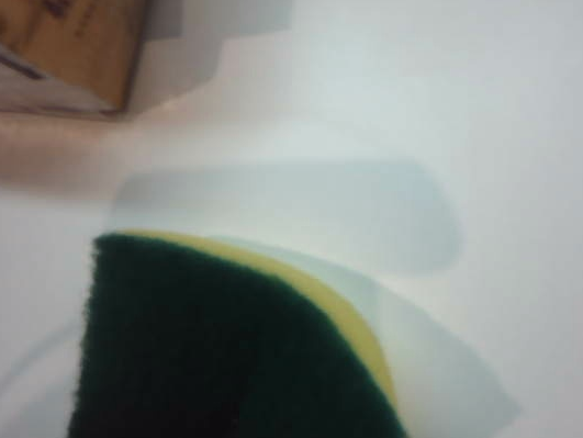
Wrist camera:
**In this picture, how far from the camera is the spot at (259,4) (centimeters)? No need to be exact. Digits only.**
13

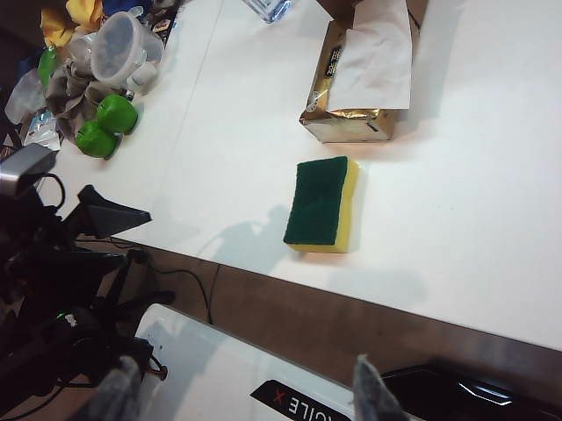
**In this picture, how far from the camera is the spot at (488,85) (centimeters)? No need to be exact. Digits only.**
39

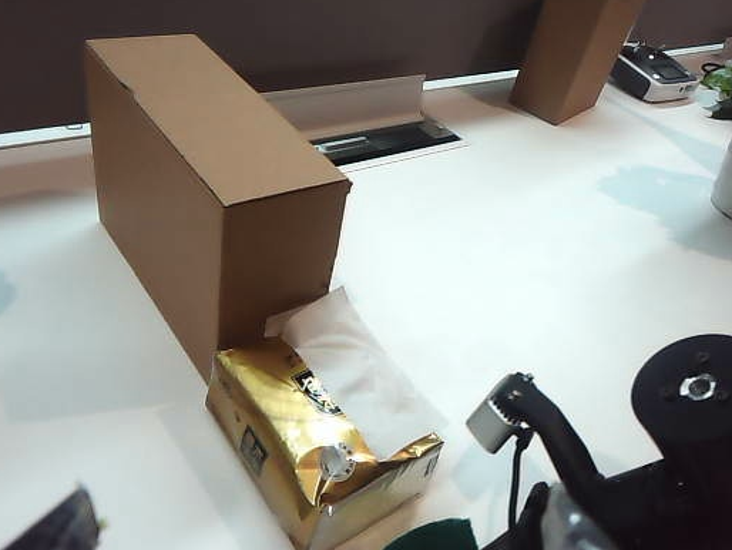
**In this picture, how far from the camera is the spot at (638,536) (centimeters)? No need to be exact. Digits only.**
33

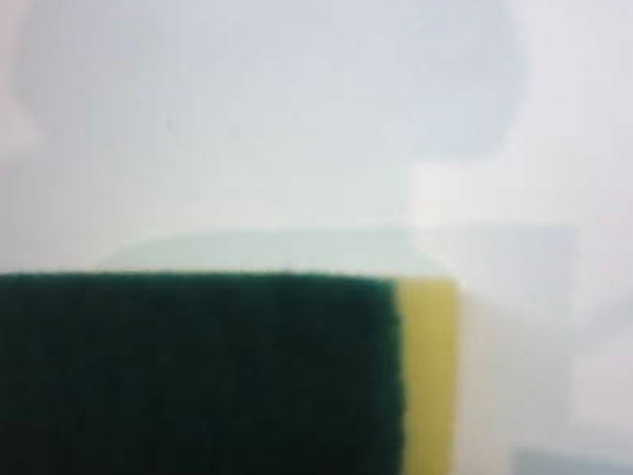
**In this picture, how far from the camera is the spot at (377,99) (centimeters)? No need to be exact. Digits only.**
12

